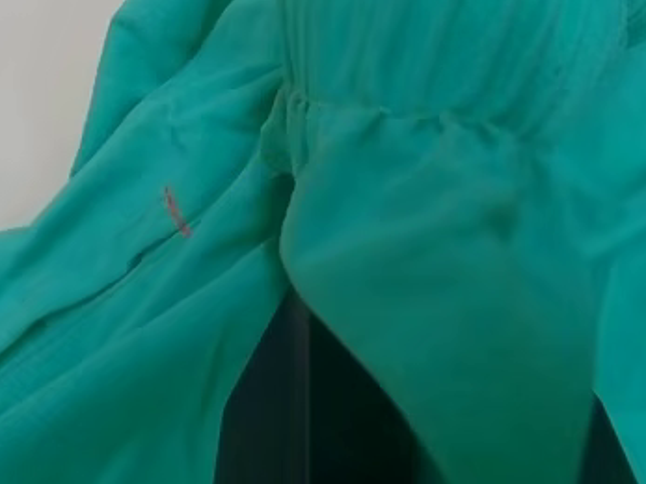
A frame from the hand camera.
How far is the point at column 304, row 425 from me, looking through this camera (centimetres)? No need to be exact. Number only. Answer: 7
Which is farther out, the point at column 17, row 339 or the point at column 421, row 127? Answer: point at column 17, row 339
Nearer to camera: the point at column 343, row 2, or the point at column 148, row 58? Answer: point at column 343, row 2
